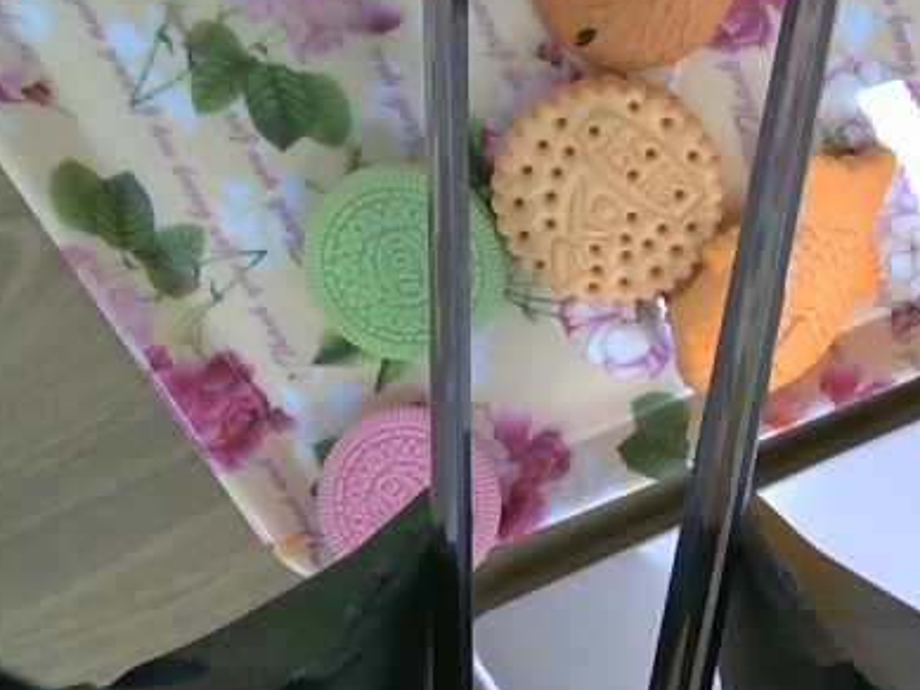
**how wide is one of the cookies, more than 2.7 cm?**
yep

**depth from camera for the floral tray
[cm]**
I'd estimate 19.1 cm.

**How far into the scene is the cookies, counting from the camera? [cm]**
Roughly 18.9 cm from the viewpoint.

